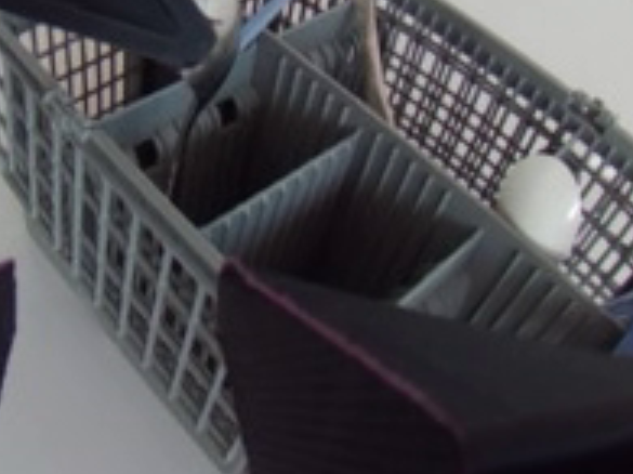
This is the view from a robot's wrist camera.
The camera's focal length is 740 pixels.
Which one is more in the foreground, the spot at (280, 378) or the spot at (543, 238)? the spot at (280, 378)
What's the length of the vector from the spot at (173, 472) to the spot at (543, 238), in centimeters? 15.4 cm
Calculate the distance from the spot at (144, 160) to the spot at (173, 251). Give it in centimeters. 4.7 cm
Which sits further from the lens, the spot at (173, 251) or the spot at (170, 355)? the spot at (170, 355)
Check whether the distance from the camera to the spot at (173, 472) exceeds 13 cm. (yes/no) yes
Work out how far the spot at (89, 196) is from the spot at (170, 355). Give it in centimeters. 6.5 cm
